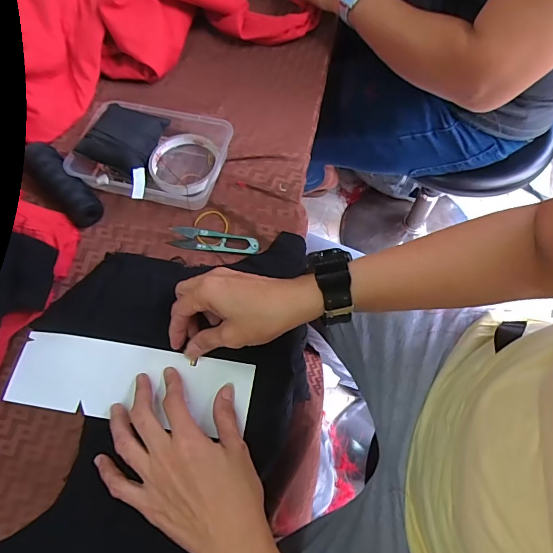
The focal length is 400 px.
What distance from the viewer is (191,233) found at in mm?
455

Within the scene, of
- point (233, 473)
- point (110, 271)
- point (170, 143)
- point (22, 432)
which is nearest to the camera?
point (233, 473)

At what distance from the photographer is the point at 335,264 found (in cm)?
33.6

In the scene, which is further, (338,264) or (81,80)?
(81,80)

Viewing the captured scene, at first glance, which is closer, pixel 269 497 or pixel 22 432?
pixel 22 432

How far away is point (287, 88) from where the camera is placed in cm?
56.2

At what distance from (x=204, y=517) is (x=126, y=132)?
40.6 cm

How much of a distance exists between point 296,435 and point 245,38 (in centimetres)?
64.2

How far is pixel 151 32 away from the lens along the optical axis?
1.747 ft

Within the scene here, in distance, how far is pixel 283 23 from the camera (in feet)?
1.85

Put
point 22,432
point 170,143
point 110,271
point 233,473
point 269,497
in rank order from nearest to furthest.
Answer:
point 233,473 < point 22,432 < point 110,271 < point 170,143 < point 269,497

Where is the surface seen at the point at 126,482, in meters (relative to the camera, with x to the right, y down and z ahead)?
(-0.121, 0.165, 0.322)

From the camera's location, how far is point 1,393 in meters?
0.38

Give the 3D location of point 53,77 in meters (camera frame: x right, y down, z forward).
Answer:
(-0.293, -0.262, 0.528)

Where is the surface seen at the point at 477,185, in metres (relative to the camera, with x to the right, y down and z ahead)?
(0.357, -0.162, 0.711)

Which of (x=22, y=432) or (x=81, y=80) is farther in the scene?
(x=81, y=80)

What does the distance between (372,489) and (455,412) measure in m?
0.16

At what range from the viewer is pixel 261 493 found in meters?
0.31

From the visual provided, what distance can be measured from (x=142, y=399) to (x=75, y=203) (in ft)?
0.78

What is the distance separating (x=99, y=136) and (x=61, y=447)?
0.33 m

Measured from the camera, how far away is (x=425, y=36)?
0.48 m

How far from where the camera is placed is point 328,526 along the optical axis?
1.561 feet

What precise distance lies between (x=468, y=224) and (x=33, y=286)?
1.348 feet
